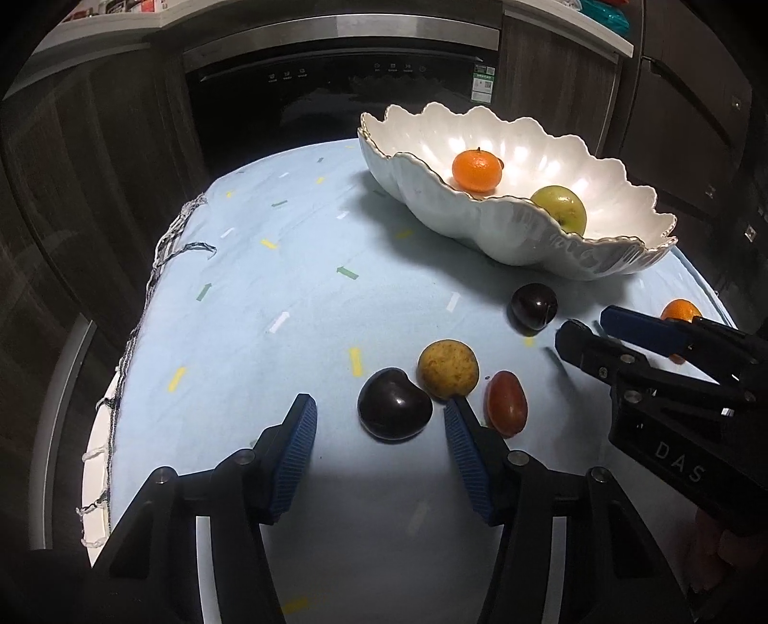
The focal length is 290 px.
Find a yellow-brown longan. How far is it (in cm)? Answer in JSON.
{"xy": [448, 368], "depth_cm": 11.6}
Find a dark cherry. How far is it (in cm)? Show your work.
Location: (394, 404)
Opposite edges: (365, 382), (418, 434)
Size in the image = √((418 − 365)² + (434 − 382)²) = 74 px
True size ≈ 2.9 cm
Distance from the camera = focal length × true size / size in the image = 290 × 2.9 / 74 = 11.4 cm
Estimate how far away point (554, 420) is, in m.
0.118
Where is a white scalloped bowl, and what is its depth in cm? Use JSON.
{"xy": [485, 230], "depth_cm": 13.8}
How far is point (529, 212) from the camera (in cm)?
11.0
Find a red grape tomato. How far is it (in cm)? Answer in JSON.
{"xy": [507, 402], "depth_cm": 11.1}
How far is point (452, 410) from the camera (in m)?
0.107
